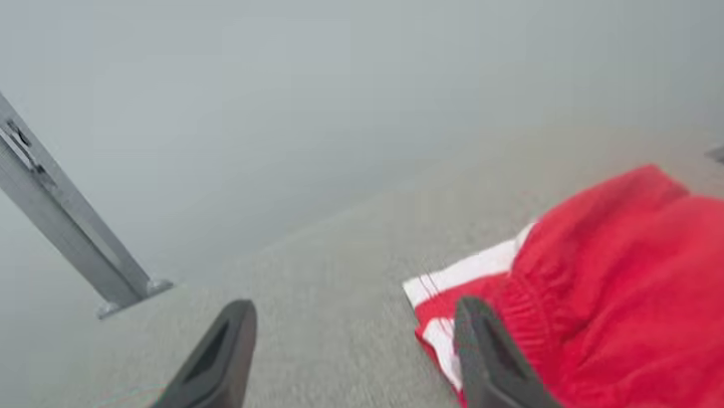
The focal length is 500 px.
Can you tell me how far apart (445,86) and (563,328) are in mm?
521

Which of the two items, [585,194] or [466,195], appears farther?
[466,195]

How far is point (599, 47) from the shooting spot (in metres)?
0.68

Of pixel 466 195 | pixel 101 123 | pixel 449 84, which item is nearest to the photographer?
pixel 466 195

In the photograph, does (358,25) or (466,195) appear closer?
(466,195)

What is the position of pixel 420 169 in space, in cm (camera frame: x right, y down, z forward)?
(8.0, -4.7, 71.2)

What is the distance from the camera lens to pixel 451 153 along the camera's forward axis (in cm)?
71.0

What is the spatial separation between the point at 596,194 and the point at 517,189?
0.408 feet

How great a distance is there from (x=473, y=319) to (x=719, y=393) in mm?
108

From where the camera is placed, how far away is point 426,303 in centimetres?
26.2

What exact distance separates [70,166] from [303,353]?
50.3 cm

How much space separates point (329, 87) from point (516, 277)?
1.589 ft

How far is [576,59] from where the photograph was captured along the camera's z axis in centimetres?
68.1

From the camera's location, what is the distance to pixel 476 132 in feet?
2.31

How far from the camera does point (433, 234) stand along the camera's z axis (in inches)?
13.29

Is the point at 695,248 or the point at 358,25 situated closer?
the point at 695,248

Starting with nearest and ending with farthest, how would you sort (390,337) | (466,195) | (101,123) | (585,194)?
(585,194)
(390,337)
(466,195)
(101,123)

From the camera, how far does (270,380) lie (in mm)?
262

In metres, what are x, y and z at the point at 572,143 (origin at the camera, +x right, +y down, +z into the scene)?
(0.160, -0.045, 0.389)

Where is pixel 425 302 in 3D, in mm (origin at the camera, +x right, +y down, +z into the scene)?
(33, 53, 262)

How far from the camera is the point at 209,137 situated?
2.099 ft

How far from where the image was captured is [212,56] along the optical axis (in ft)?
1.97

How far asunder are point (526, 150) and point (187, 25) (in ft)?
1.33
